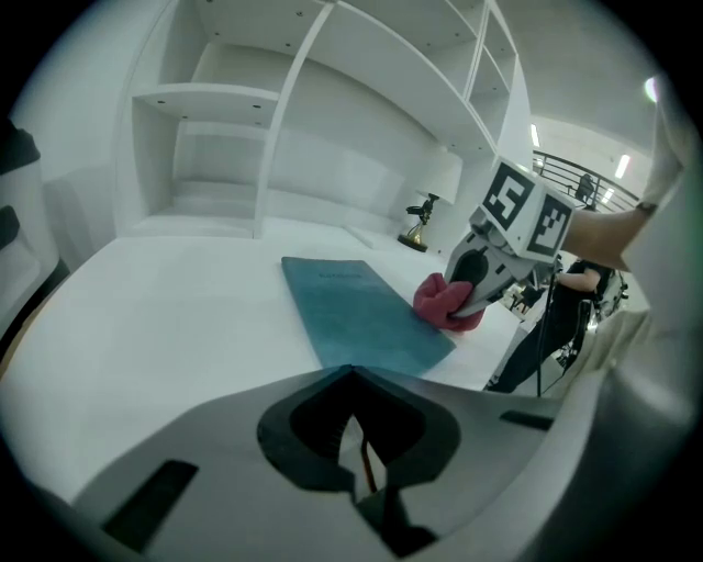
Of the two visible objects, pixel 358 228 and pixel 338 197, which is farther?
pixel 358 228

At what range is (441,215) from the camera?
64.7 centimetres

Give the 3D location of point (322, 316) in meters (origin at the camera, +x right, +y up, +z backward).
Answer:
(-0.026, -0.033, -0.159)

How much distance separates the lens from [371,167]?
1.757 ft

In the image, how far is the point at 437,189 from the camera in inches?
18.98

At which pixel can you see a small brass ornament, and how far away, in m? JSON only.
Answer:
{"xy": [417, 226], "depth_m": 0.608}

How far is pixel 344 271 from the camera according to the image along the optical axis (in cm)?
25.2

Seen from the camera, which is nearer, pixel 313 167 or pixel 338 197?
pixel 313 167

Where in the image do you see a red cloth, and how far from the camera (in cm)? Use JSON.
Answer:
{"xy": [441, 300], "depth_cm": 18.7}

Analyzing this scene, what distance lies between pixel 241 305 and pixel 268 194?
42.3 centimetres

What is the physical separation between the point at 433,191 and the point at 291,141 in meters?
0.483

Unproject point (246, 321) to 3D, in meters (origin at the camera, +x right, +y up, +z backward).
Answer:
(-0.091, -0.034, -0.132)

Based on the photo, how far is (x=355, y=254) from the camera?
1.229 ft

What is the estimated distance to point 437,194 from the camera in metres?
0.490

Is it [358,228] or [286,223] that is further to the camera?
[358,228]

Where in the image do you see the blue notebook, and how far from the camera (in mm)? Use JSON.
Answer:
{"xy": [363, 313], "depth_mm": 180}

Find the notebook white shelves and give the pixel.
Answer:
(221,132)

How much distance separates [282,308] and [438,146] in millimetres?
892

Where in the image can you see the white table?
(166,329)

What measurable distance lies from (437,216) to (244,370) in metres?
0.818

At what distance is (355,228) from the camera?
59.6 centimetres

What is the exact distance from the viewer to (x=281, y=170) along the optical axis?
1.406ft
